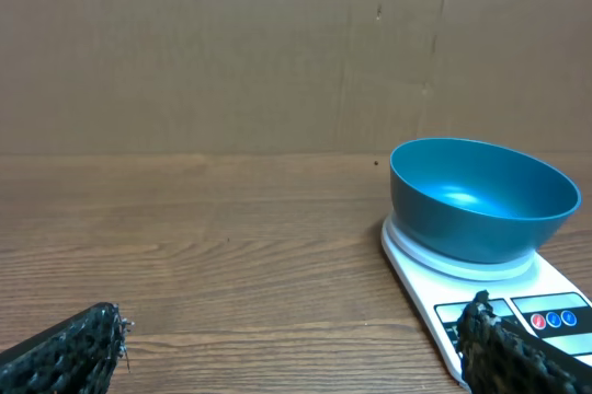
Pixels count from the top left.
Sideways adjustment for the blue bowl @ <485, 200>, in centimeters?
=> 21.8 cm right, approximately.
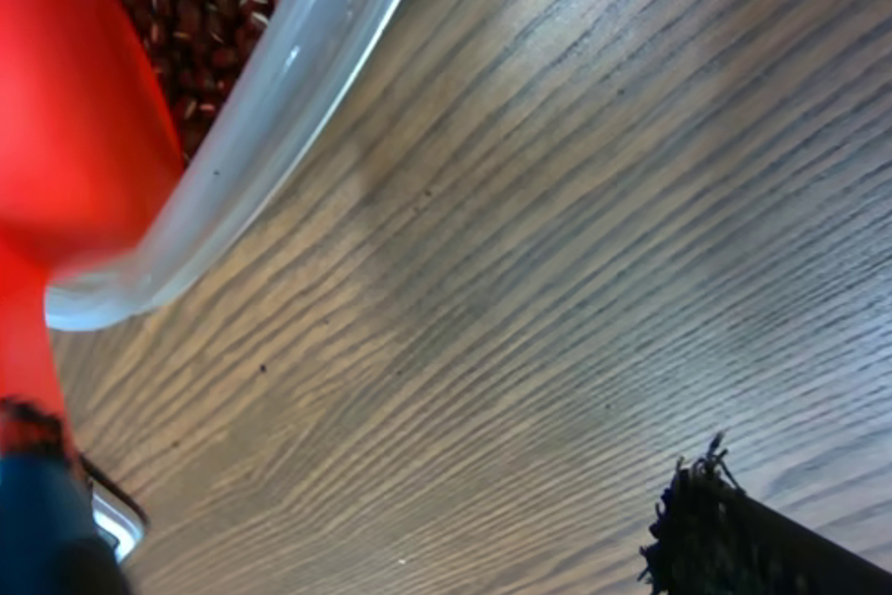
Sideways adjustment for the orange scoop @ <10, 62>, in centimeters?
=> 6.1 cm left, approximately.
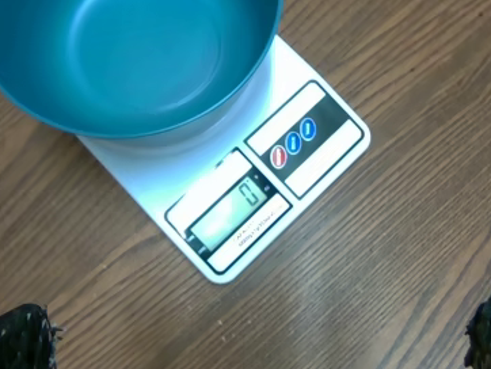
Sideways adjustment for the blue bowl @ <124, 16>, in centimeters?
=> 9.6 cm left, approximately.
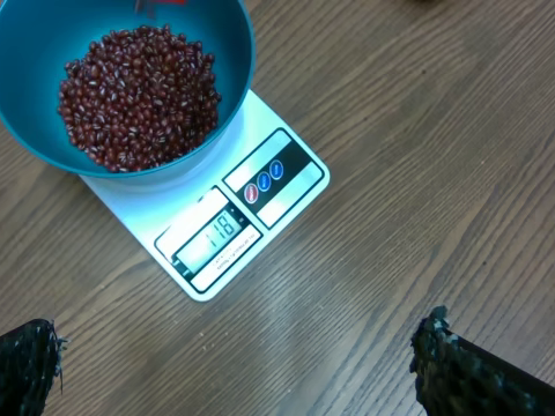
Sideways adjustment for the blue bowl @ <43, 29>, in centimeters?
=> 14.1 cm left, approximately.
